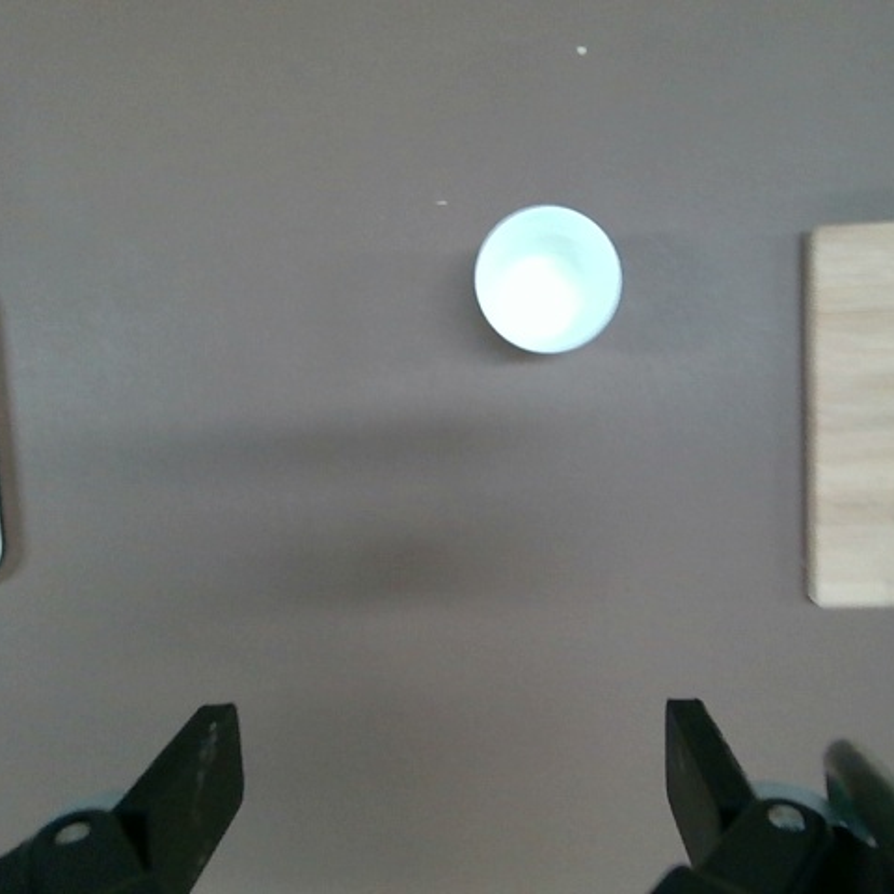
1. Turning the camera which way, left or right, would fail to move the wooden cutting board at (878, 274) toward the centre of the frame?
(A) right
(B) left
(B) left
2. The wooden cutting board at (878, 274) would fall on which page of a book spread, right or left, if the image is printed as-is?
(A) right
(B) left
(A) right
